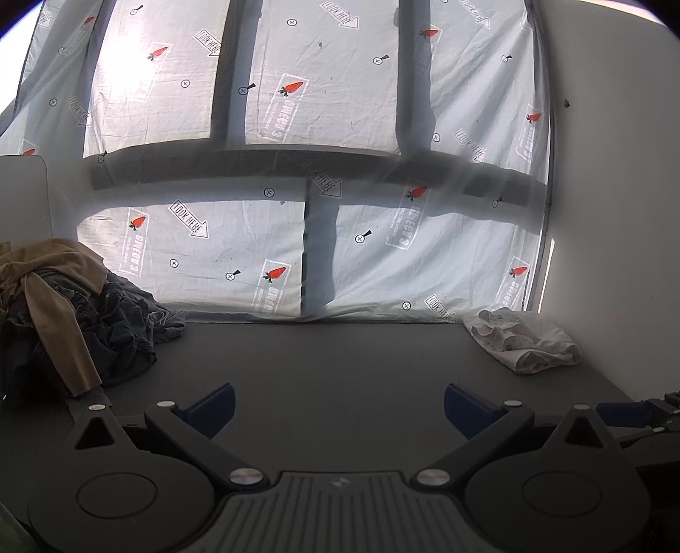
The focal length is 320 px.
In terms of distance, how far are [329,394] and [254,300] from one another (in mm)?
405

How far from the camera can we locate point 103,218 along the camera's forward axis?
0.731 meters

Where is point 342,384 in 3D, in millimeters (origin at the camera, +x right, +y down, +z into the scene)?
(7, 164, 695)

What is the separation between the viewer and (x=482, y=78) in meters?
0.776

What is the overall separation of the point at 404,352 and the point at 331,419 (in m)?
0.343

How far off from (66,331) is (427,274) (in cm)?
98.3

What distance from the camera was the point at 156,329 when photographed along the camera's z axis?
75.2 cm

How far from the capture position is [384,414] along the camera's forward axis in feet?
1.975

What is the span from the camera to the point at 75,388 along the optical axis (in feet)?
1.500

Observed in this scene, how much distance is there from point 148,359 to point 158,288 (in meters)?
0.274

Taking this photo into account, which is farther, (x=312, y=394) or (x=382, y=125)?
(x=382, y=125)

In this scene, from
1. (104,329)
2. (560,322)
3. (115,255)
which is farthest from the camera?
(560,322)

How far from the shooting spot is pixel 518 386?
2.262ft

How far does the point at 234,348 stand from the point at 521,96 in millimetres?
1270

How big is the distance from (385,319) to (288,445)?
589mm

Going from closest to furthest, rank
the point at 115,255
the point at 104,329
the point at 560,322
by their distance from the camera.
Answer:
the point at 104,329
the point at 115,255
the point at 560,322

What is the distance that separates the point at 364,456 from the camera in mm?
494

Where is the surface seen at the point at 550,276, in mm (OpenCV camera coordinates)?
(775, -126, 977)

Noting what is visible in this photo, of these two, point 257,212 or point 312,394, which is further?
point 257,212

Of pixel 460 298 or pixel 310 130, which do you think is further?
pixel 460 298

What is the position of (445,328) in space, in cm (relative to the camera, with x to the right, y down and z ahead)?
(35.3, 5.9, 101.7)

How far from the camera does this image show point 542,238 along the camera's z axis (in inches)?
39.45

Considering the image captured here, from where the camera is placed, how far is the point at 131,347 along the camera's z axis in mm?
591
